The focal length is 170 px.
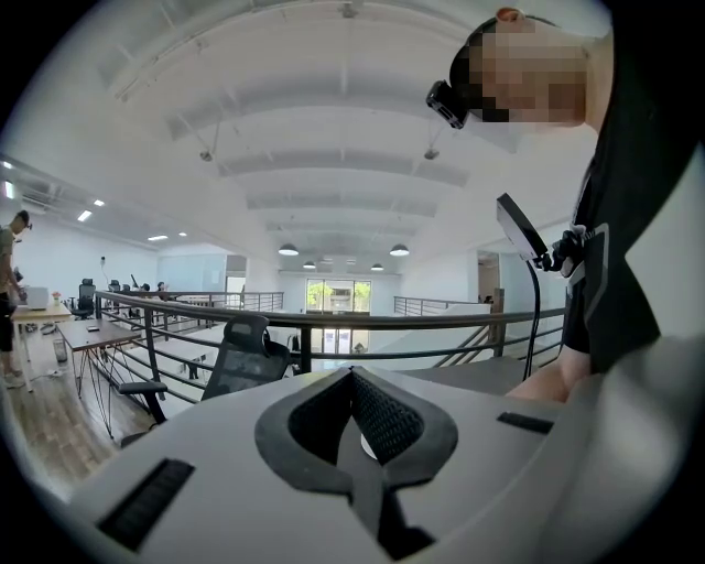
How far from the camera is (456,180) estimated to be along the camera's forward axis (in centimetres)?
306.0

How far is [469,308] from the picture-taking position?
9.092 feet

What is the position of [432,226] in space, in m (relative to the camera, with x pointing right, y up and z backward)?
(2.477, 1.847, -4.770)

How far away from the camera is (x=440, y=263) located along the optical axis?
484.0 centimetres

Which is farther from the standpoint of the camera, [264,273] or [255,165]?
[264,273]

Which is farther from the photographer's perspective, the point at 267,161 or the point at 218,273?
the point at 218,273

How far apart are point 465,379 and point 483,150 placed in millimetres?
3759

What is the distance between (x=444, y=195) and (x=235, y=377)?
5.20 metres

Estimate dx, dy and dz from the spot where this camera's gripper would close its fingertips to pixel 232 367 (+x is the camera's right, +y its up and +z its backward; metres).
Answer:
(-0.599, -0.352, -0.563)

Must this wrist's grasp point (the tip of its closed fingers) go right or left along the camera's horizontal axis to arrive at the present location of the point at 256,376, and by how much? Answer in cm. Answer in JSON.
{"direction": "left", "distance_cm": 43.4}

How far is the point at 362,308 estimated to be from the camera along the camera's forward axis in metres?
7.54

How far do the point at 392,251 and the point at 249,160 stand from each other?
4194 mm

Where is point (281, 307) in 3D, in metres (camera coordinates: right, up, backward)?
(-3.187, -1.004, -7.093)

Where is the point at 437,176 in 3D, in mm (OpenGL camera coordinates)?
(1854, 2378, -3045)

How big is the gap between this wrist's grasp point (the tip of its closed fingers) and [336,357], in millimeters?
958

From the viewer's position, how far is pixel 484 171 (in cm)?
254.8

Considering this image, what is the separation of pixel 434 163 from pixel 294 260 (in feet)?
20.70

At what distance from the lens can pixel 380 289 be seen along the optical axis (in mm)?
7661

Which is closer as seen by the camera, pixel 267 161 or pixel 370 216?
pixel 267 161

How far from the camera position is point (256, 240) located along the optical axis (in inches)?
201.14

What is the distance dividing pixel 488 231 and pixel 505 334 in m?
2.70

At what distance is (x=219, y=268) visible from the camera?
194.56 inches

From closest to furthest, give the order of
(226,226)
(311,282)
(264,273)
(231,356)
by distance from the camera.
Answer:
(231,356) < (226,226) < (264,273) < (311,282)

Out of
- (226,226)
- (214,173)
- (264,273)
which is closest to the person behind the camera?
(214,173)

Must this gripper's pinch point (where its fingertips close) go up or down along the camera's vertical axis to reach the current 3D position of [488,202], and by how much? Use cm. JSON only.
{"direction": "up", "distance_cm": 173.0}

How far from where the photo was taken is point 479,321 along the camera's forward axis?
1012mm

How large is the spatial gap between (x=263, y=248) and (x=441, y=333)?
238.17 inches
